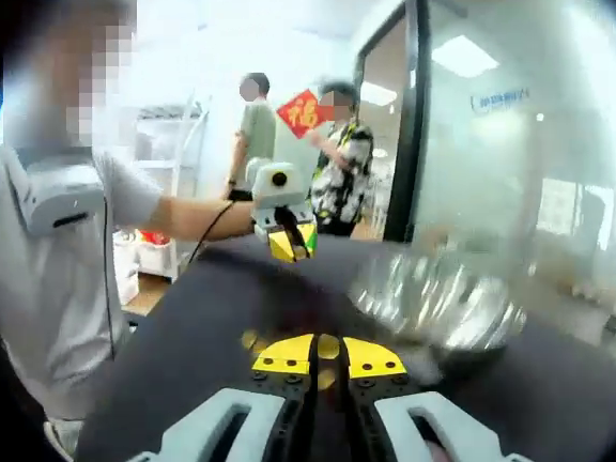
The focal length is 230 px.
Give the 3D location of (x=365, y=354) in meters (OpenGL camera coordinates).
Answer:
(0.024, -0.055, -0.087)

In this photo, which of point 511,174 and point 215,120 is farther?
point 215,120

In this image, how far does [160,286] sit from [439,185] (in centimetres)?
205.1

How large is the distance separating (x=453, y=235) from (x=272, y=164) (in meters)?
0.648

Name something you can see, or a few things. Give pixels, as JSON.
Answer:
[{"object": "yellow candy", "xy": [327, 347]}, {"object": "bowl", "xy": [437, 305]}]

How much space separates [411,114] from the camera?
2.662 feet

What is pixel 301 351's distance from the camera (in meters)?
0.087

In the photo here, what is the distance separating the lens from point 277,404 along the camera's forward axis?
54 mm

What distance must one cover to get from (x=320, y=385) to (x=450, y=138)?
849 mm

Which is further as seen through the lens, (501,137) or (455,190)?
(455,190)

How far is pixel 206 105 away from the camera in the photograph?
1768 millimetres

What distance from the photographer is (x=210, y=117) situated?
5.918 feet

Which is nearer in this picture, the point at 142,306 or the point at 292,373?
the point at 292,373

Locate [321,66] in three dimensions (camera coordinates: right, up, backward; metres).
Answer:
(0.091, 1.499, -1.661)

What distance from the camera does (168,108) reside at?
1.615 meters

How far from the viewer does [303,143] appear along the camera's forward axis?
179.9cm

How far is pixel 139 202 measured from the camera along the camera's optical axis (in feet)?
1.167
